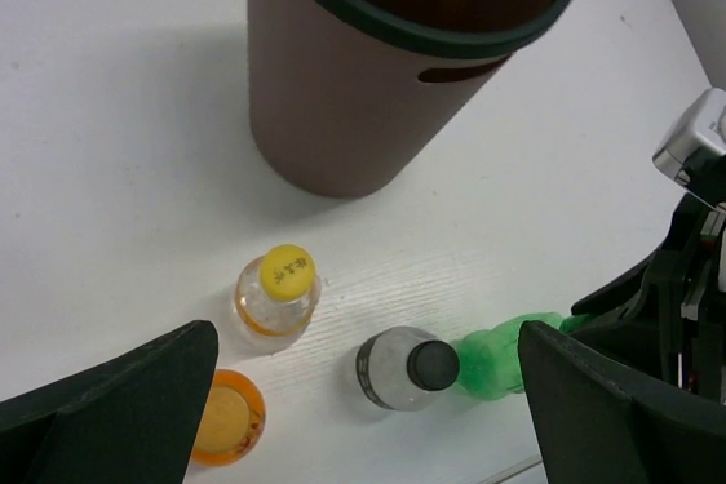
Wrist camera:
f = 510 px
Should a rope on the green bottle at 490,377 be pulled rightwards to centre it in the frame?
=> no
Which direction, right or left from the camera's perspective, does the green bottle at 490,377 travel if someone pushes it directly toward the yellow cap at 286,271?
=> left
